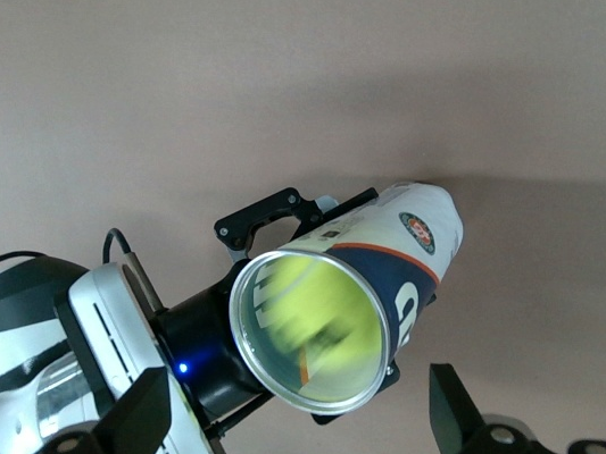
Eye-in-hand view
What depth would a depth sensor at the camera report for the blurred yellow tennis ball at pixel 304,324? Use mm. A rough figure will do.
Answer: 215
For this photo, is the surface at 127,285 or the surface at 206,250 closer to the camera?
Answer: surface at 127,285
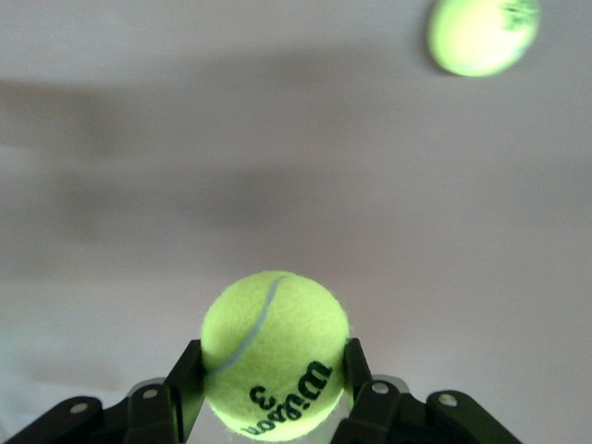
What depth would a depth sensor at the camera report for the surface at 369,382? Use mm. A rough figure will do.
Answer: 117
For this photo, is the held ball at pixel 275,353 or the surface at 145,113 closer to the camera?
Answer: held ball at pixel 275,353
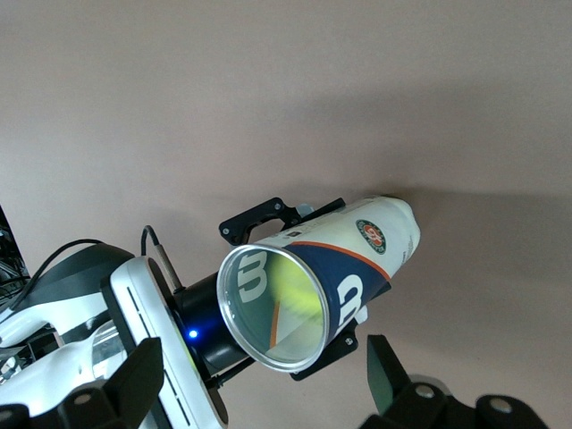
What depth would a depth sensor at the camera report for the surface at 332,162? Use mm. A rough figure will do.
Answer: 378
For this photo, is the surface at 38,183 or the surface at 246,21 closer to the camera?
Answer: surface at 246,21
